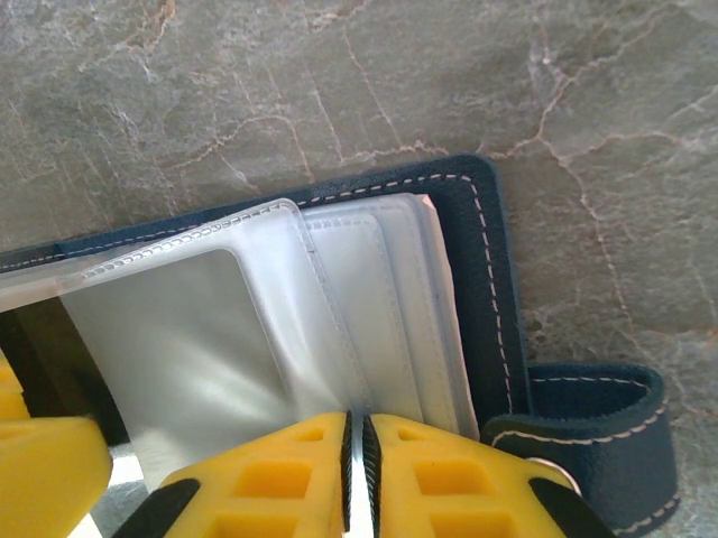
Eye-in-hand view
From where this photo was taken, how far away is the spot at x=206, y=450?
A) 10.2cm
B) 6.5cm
A) 10.2cm
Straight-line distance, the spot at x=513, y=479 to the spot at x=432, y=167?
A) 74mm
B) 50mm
B) 50mm
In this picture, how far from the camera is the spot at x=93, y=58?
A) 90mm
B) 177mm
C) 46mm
A) 90mm
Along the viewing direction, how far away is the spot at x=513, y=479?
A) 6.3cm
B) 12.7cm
A) 6.3cm
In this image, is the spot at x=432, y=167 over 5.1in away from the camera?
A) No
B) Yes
A) No
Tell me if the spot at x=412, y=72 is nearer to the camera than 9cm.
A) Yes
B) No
A) Yes
